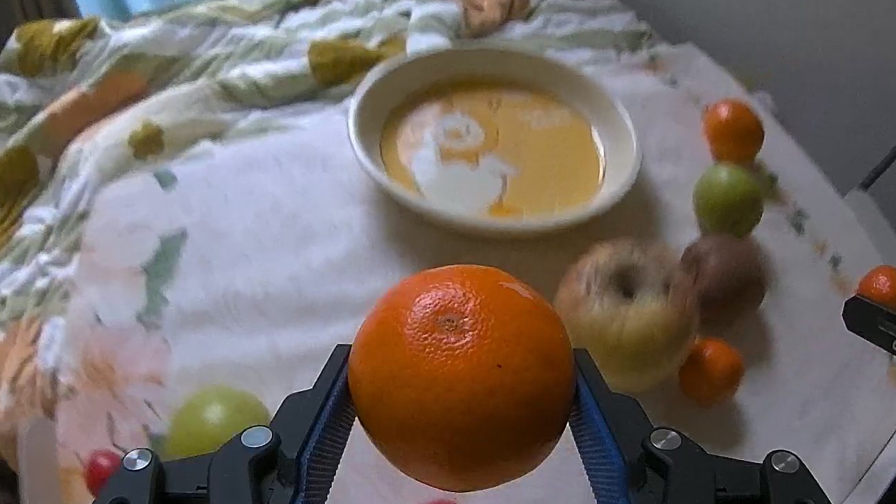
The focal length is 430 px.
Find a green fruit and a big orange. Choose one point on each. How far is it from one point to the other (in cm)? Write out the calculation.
Green fruit: at (727, 194), depth ≈ 24.5 cm
Big orange: at (459, 361), depth ≈ 8.3 cm
Gap across the image ≈ 18.4 cm
Depth gap = 24.5 − 8.3 = 16.2 cm
Total distance = √(gap across the image² + depth gap²) = √(18.4² + 16.2²) = 24.5 cm
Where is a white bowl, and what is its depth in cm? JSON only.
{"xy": [401, 77], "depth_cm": 31.6}
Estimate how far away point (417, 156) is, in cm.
28.9
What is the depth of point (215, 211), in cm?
26.0
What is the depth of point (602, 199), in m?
0.238
